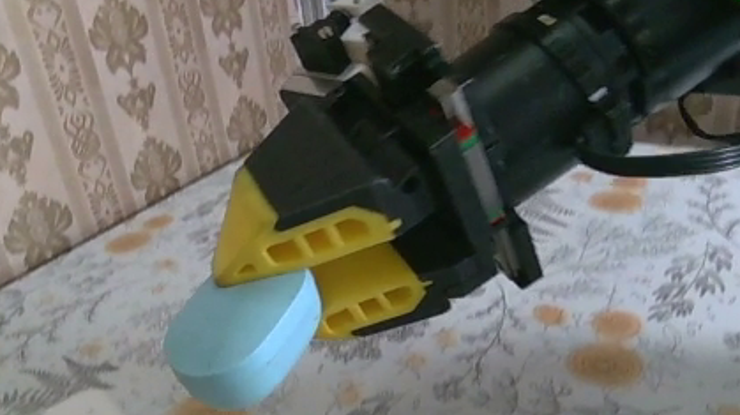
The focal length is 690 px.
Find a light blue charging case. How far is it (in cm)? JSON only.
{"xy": [235, 341], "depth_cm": 21.8}
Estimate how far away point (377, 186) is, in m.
0.206
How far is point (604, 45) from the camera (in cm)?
22.4
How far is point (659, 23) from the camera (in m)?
0.222
